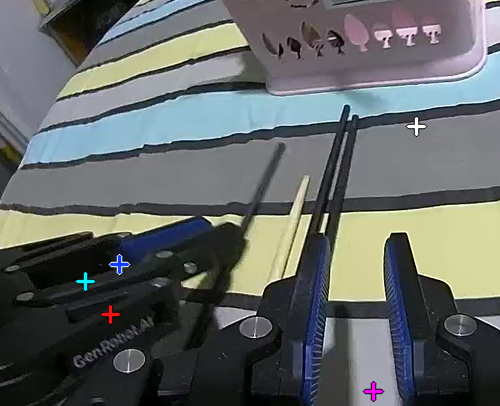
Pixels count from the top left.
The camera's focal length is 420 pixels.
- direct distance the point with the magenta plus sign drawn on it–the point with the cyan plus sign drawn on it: 0.115 meters
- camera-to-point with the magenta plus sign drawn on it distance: 0.143 meters
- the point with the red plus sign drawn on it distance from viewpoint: 0.122 meters
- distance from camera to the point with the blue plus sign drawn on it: 0.194 meters
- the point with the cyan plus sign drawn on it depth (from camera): 0.148 meters
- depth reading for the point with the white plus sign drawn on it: 0.197 meters
